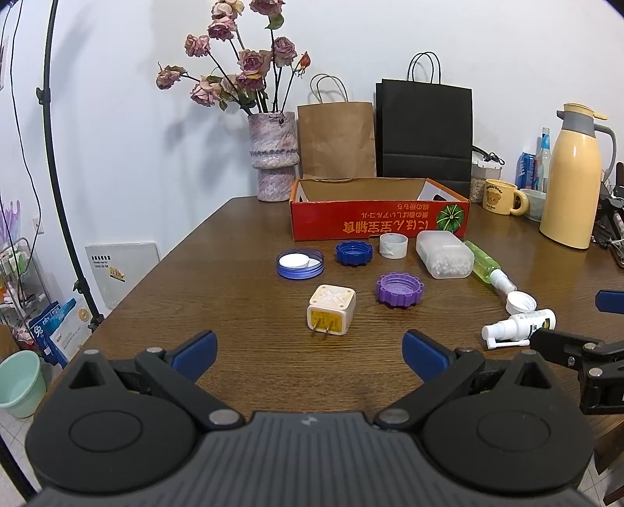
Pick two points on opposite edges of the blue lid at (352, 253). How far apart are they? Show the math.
Actual span ≈ 5.3 cm
Edge pixels: (336, 253), (372, 253)
Apparent span = 372 - 336 = 36 px
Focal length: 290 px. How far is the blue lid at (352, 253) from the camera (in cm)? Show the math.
Distance = focal length * actual span / apparent span = 290 * 5.3 / 36 = 42.7 cm
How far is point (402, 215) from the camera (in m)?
0.50
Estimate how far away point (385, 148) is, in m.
0.70
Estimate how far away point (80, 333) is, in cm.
108.3
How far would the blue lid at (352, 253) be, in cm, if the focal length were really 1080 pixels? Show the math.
Distance = focal length * actual span / apparent span = 1080 * 5.3 / 36 = 159.0 cm
